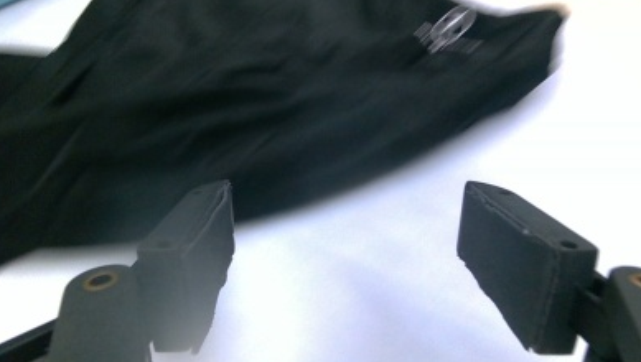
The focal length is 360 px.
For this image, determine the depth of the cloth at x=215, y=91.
0.197 m

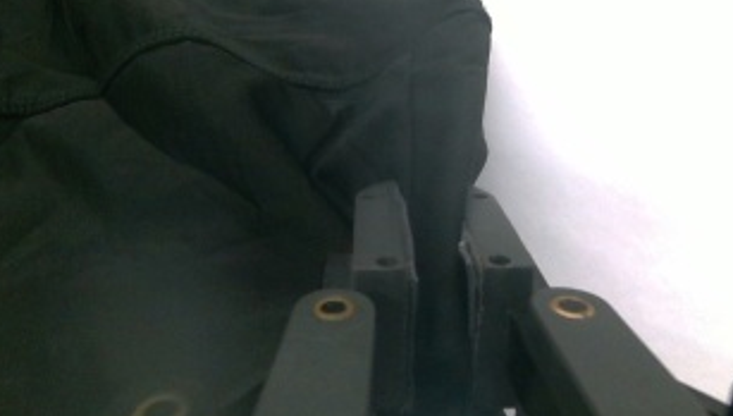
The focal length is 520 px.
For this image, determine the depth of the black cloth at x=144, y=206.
0.161 m

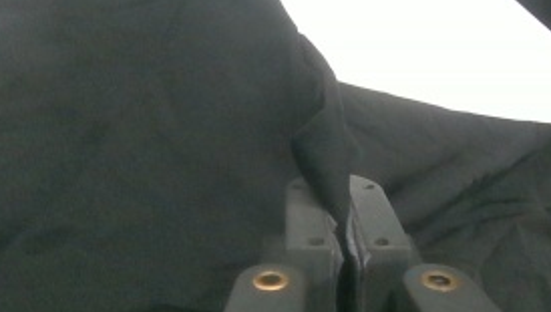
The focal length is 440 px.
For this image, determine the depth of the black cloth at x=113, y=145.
0.171 m

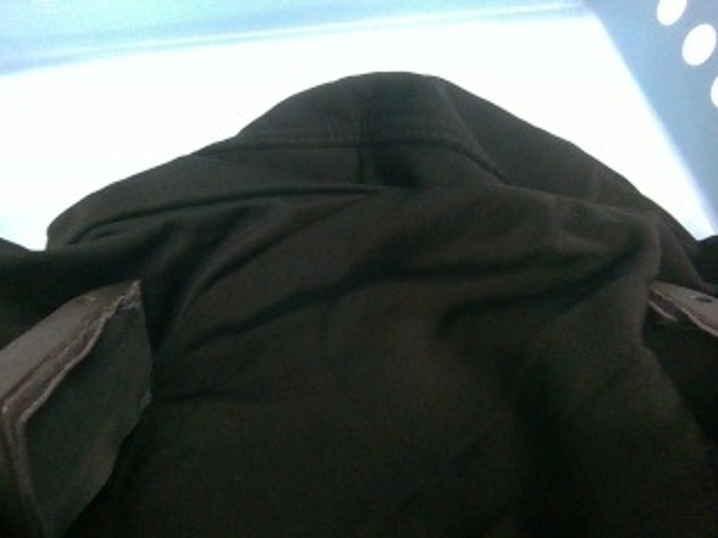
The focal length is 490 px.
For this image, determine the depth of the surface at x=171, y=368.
0.086 m

